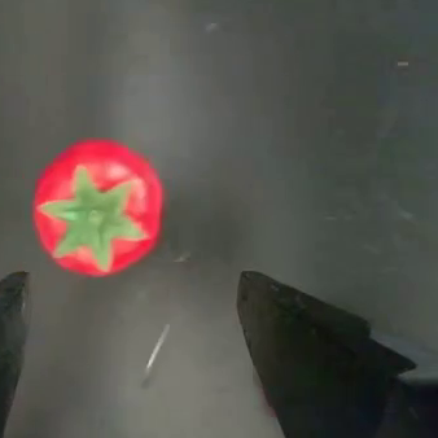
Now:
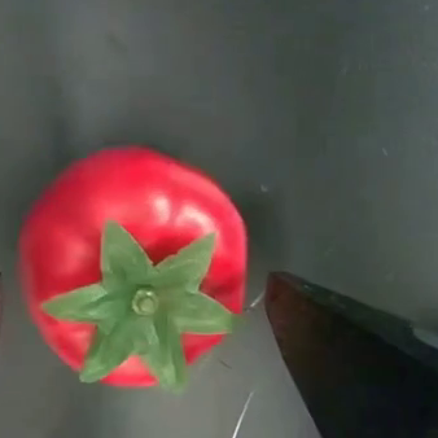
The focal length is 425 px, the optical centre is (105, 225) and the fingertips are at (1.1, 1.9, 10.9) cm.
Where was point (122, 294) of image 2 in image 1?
[83, 209]
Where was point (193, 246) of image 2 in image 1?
[121, 186]
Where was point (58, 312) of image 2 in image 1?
[48, 211]
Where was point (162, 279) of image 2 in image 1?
[103, 202]
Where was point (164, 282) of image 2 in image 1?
[104, 204]
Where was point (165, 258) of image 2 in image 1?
[106, 191]
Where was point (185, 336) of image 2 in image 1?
[114, 240]
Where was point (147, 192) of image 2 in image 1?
[106, 160]
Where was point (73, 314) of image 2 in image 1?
[56, 213]
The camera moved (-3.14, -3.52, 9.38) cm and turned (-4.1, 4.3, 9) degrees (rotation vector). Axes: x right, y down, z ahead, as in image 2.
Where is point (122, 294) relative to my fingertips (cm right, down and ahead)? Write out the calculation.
In image 1: (83, 209)
Lens distortion: small
Without the rotation = (83, 209) rotated by (4.1, -4.3, -9) degrees = (46, 185)
Parallax in y = 185 - 294 = -109 px
Pixels from centre = 185 - 225 = -40 px
Depth = (focal length * move down - pixels from centre * move ahead) / parallax = (425 * (-3.52) - (-40) * 9.38) / (-109) = (-1496 - (-375.2)) / (-109) = -1120.8 / (-109) = 10.3 cm
Right of the camera = (x - centre x) * depth / focal length = (122 - 105) * 10.3 / 425 = 0.4 cm
Down from the camera = (y - centre y) * depth / focal length = (294 - 225) * 10.3 / 425 = 1.7 cm
Offset = (right, down, depth) - fingertips = (0.4, 1.7, 10.3) - (1.1, 1.9, 10.9) = (-0.7, -0.2, -0.6) cm
Between the fingers? yes
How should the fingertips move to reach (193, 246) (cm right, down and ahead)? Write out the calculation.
In image 1: (121, 186)
Lens distortion: small
Without the rotation = (121, 186) rotated by (4.1, -4.3, -9) degrees = (80, 156)
Parallax in x = 80 - 193 = -113 px
Pixels from centre = 80 - 105 = -25 px
Depth = (focal length * move right - pixels from centre * move ahead) / parallax = (425 * (-3.14) - (-25) * 9.38) / (-113) = (-1334.5 - (-234.5)) / (-113) = -1100 / (-113) = 9.7 cm
Right of the camera = (x - centre x) * depth / focal length = (193 - 105) * 9.7 / 425 = 2.0 cm
Down from the camera = (y - centre y) * depth / focal length = (246 - 225) * 9.7 / 425 = 0.5 cm
Offset = (right, down, depth) - fingertips = (2.0, 0.5, 9.7) - (1.1, 1.9, 10.9) = (0.9, -1.4, -1.2) cm
Between the fingers? maybe
